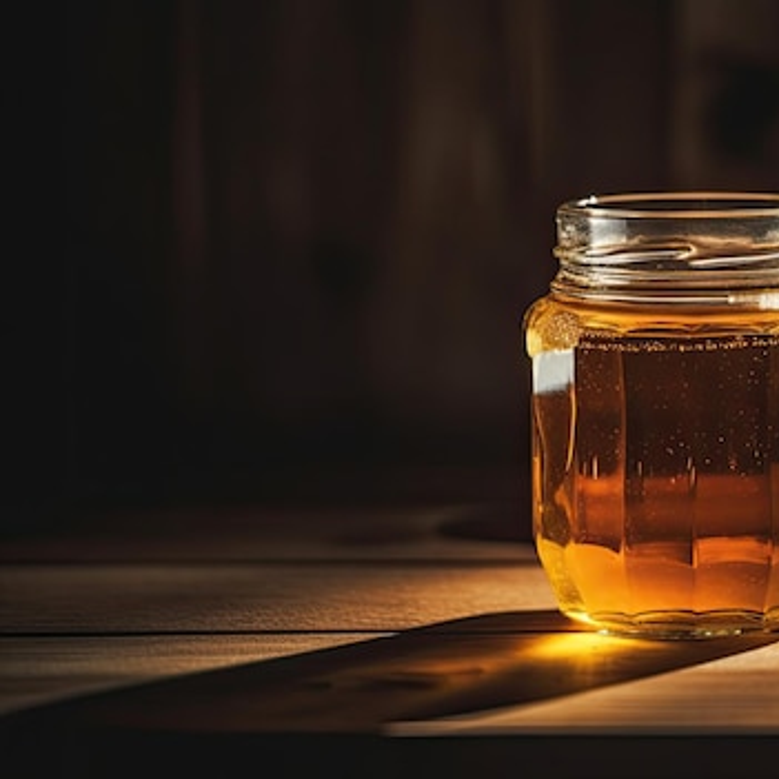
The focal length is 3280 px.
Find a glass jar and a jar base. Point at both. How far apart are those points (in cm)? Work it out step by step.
Glass jar: at (697, 416), depth ~ 74.9 cm
Jar base: at (695, 622), depth ~ 75.7 cm
Difference in the image plane ~ 4.8 cm
Depth difference = 75.7 - 74.9 = 0.8 cm
Straight-line distance = sqrt(difference in the image plane**2 + depth difference**2) = sqrt(4.8**2 + 0.8**2) = 4.9 cm
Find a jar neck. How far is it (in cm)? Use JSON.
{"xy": [693, 249], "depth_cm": 75.5}
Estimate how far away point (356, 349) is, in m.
1.02
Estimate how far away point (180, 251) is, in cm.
101.4
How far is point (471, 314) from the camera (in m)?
1.02
